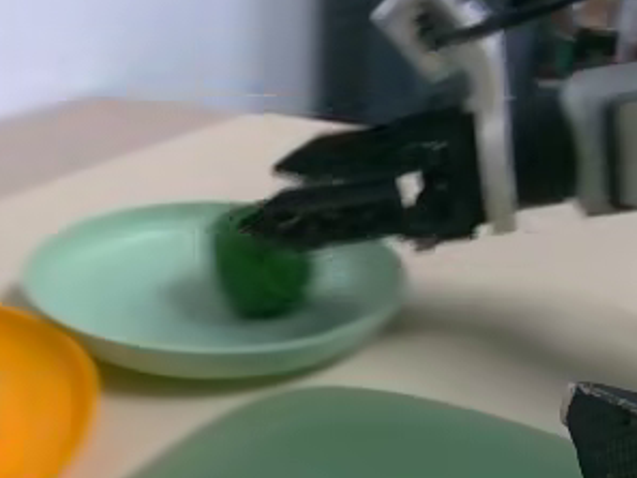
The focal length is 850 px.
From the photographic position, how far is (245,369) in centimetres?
34.9

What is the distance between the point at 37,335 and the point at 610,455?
0.305 meters

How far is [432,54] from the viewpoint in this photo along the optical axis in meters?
0.359

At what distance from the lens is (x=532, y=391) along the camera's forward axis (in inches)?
14.35

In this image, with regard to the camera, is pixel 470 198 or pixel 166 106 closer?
pixel 470 198

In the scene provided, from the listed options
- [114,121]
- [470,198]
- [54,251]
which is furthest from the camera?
[114,121]

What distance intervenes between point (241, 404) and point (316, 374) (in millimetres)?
41

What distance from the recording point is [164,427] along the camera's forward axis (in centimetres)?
32.4

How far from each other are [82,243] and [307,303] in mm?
137

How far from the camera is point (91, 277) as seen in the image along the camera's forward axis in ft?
1.444

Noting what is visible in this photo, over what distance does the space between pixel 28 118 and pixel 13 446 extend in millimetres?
613

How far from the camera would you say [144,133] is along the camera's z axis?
79.0cm

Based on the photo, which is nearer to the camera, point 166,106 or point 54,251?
point 54,251

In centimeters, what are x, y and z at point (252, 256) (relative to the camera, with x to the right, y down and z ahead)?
(-3.1, 0.8, 39.5)

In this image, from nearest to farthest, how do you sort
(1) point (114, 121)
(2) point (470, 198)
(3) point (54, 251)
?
(2) point (470, 198) < (3) point (54, 251) < (1) point (114, 121)

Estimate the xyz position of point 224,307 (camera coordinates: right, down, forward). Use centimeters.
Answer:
(-4.7, 3.4, 41.9)

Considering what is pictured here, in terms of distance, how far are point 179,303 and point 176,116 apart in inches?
18.38

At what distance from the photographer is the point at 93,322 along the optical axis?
1.278 ft

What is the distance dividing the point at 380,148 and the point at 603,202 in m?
0.094

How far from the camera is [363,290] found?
1.423 feet

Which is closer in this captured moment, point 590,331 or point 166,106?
point 590,331

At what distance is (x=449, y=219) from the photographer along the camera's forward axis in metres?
0.370

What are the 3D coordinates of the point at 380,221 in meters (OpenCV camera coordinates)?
(0.026, -0.007, 0.374)
